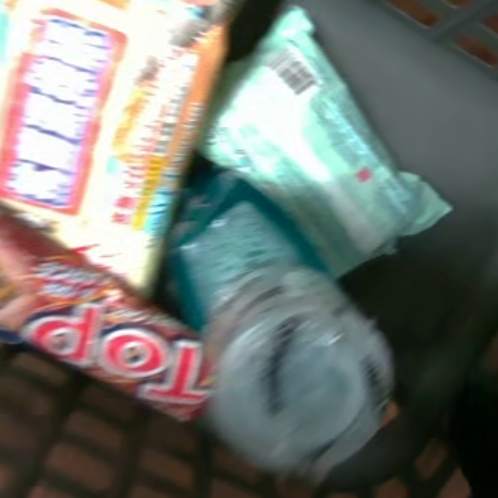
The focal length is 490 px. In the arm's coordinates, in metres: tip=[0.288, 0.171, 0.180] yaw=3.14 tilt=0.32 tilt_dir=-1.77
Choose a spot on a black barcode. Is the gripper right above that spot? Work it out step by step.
Black barcode: at (295, 72)
Spot straight below the gripper: (212, 401)
Gap right in the image ~ 0.045 m
Gap up in the image ~ 0.088 m
Image right, in the arm's axes = (cos(yaw), sin(yaw)) = (cos(3.14), sin(3.14)) = (-1.000, 0.002)
Image up, in the arm's axes = (-sin(yaw), cos(yaw)) = (-0.002, -1.000)
Move = gap right * image right + gap up * image up = 0.045 * (-1.000, 0.002) + 0.088 * (-0.002, -1.000) = (-0.045, -0.088) m
Goal = tip + move = (0.288, 0.171) + (-0.045, -0.088) = (0.243, 0.083) m
Length of the move = sqrt((-0.045)**2 + (-0.088)**2) = 0.099 m
Lined up (within 0.02 m)? 0.099 >= 0.02, so no
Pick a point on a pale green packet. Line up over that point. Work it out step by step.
Pale green packet: at (292, 136)
Spot straight below the gripper: (212, 401)
Gap right in the image ~ 0.044 m
Gap up in the image ~ 0.059 m
Image right, in the arm's axes = (cos(yaw), sin(yaw)) = (cos(3.14), sin(3.14)) = (-1.000, 0.002)
Image up, in the arm's axes = (-sin(yaw), cos(yaw)) = (-0.002, -1.000)
Move = gap right * image right + gap up * image up = 0.044 * (-1.000, 0.002) + 0.059 * (-0.002, -1.000) = (-0.044, -0.059) m
Goal = tip + move = (0.288, 0.171) + (-0.044, -0.059) = (0.244, 0.112) m
Length of the move = sqrt((-0.044)**2 + (-0.059)**2) = 0.074 m
Lined up already (within 0.02 m)? 0.074 >= 0.02, so no
